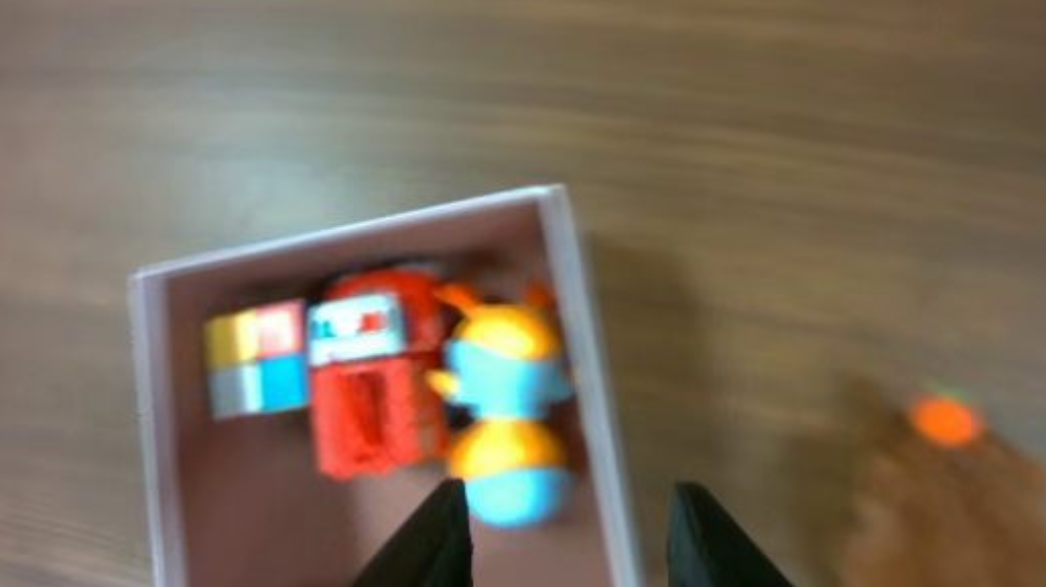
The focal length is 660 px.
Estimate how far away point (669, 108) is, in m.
0.36
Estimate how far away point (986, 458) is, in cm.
27.0
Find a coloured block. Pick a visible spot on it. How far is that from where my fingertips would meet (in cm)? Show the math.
Where the fingertips would meet: at (573, 509), depth ≈ 9.5 cm
Coloured block: at (230, 330), depth ≈ 31.0 cm
Ahead = object depth - fingertip depth = 31.0 - 9.5 = 21.5 cm
Right of the fingertips ≈ -16.2 cm
Down from the fingertips ≈ -0.5 cm
Distance = √(ahead² + right² + down²) = √(21.5² + (-16.2)² + (-0.5)²) = 26.9 cm
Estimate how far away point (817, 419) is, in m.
0.33
